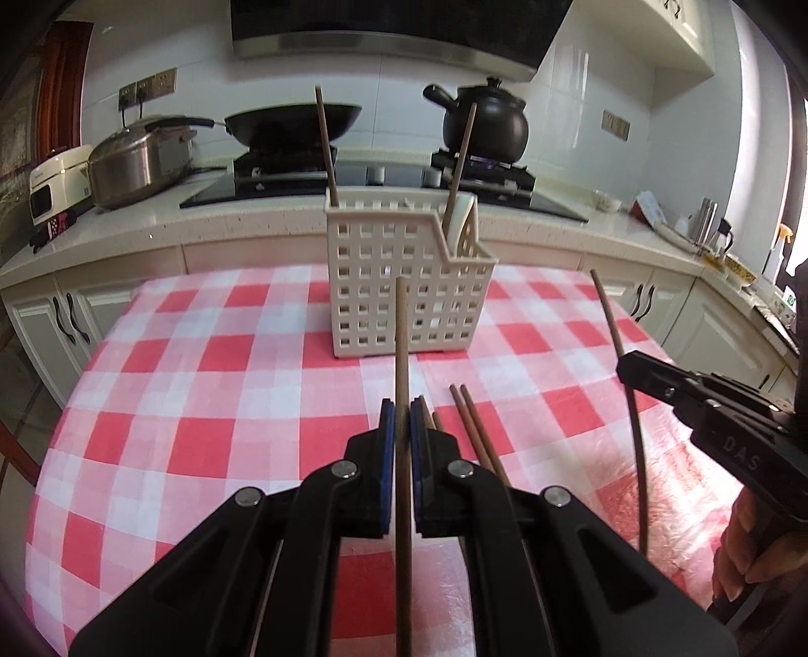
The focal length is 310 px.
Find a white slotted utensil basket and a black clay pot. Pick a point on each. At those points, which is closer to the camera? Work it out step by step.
White slotted utensil basket: at (385, 233), depth ≈ 23.0 cm
Black clay pot: at (500, 124), depth ≈ 55.2 cm
Depths: 23.0 < 55.2
Answer: white slotted utensil basket
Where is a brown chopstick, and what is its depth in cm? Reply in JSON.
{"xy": [464, 391], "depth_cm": 27.6}
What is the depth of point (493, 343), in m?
0.34
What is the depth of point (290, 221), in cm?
39.3
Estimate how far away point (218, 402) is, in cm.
23.8
